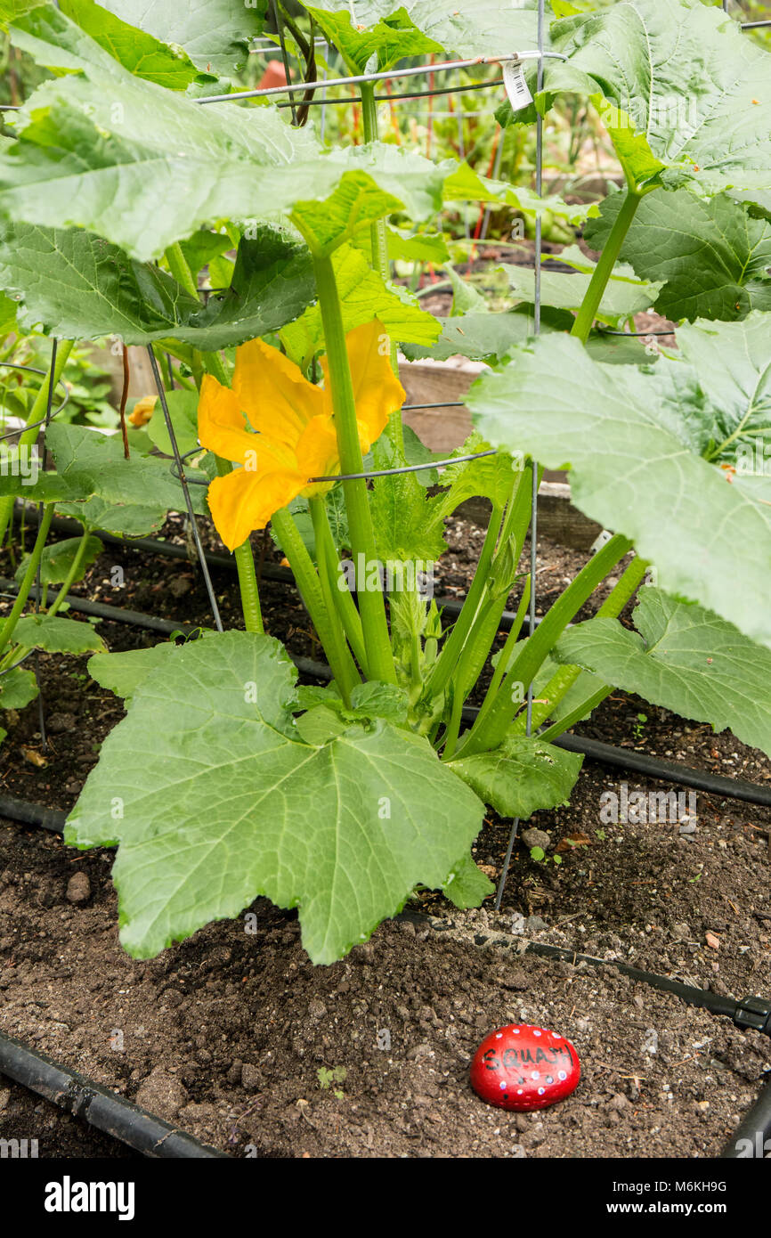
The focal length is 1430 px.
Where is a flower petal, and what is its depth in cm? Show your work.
Location: (371, 380)
Edge pixels: (365, 453), (367, 322)
Span in the image = √((367 - 365)² + (453 - 322)²) = 131 px
Actual span ≈ 10.3 cm
Depth = focal length · actual span / span in the image = 1430 · 10.3 / 131 = 112.4 cm
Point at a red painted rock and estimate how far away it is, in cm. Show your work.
Location: (525, 1067)
Edge pixels: (472, 1070), (580, 1066)
Span in the image = √((580 - 472)² + (1070 - 1066)²) = 108 px
Actual span ≈ 8.3 cm
Depth = focal length · actual span / span in the image = 1430 · 8.3 / 108 = 109.9 cm
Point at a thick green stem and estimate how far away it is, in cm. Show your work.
Location: (354, 464)
Edge pixels: (324, 256), (384, 680)
Span in the image = √((384 - 324)² + (680 - 256)²) = 428 px
Actual span ≈ 32.9 cm
Depth = focal length · actual span / span in the image = 1430 · 32.9 / 428 = 109.9 cm
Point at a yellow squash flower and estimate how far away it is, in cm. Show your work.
Location: (288, 427)
Edge pixels: (208, 497), (386, 338)
Span in the image = √((386 - 208)² + (497 - 338)²) = 239 px
Actual span ≈ 18.6 cm
Depth = focal length · actual span / span in the image = 1430 · 18.6 / 239 = 111.3 cm
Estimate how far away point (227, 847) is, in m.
1.03
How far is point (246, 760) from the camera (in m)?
1.12
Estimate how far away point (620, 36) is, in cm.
114.0
